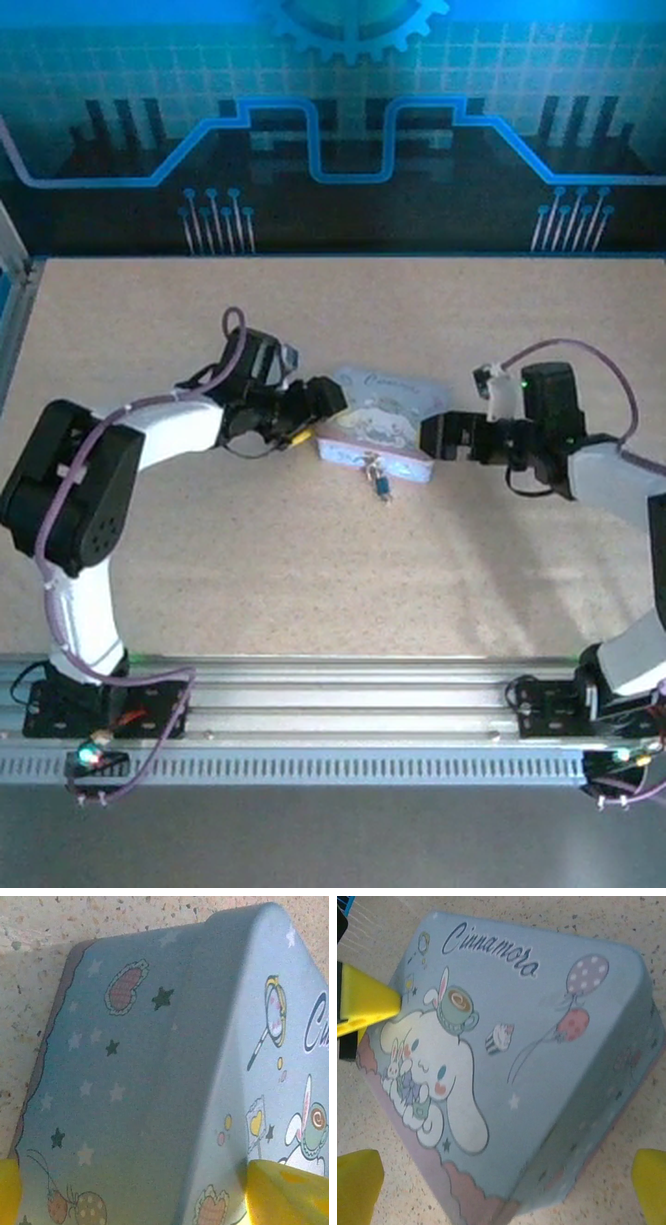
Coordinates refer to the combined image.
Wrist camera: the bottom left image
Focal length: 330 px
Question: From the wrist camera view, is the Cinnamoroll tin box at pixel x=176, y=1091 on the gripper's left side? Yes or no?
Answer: No.

